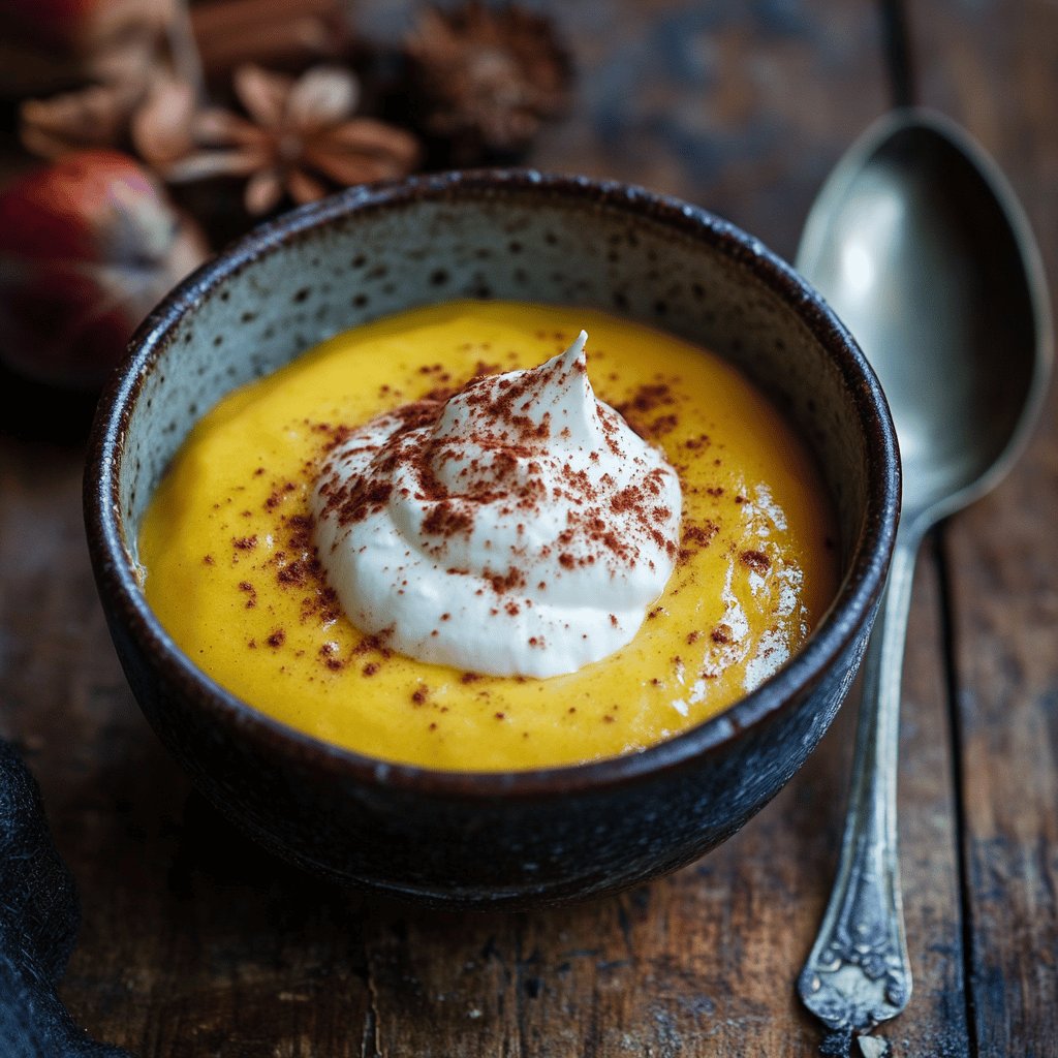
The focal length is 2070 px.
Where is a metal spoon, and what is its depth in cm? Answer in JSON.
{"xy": [956, 445], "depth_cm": 36.1}
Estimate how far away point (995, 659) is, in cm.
34.1
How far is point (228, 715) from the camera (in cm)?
26.0
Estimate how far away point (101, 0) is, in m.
0.40
